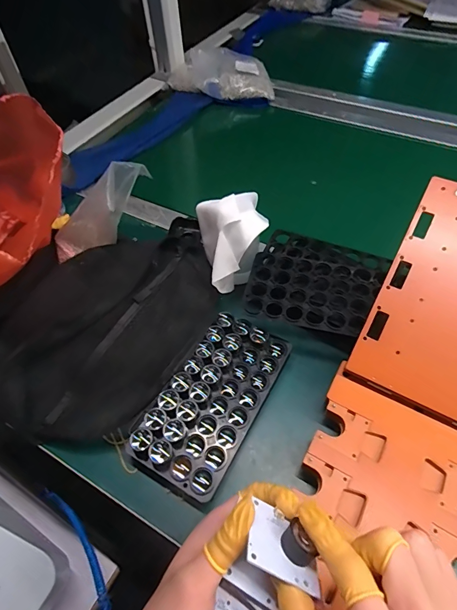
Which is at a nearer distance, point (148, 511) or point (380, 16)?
point (148, 511)

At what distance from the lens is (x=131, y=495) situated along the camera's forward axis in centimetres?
38.2

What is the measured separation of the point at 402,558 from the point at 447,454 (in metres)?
0.197

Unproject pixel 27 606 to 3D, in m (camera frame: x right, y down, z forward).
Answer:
(-0.227, 0.341, 0.413)

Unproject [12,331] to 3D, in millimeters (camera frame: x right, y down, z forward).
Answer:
(-269, 32, 454)

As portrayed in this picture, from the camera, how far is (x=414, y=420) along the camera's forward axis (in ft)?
1.194

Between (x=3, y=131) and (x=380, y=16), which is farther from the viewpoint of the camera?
(x=380, y=16)

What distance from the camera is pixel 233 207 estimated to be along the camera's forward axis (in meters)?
0.439

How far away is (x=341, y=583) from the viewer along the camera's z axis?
0.608 ft

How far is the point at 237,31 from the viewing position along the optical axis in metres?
1.089

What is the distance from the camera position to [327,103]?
31.65 inches

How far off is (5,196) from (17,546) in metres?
0.474

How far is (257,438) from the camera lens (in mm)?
396

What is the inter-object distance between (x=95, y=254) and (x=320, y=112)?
610mm

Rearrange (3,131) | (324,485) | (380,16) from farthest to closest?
(380,16)
(3,131)
(324,485)

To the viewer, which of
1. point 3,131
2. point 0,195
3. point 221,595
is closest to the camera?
point 221,595

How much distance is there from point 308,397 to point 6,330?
0.379 meters

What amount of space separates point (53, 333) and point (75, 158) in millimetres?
423

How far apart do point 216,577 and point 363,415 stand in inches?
8.54

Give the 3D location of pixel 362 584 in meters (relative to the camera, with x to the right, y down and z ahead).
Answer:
(0.067, 0.140, 0.183)

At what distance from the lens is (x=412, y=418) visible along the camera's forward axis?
36.5 centimetres

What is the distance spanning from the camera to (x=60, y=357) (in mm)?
430

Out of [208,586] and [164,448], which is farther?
[164,448]
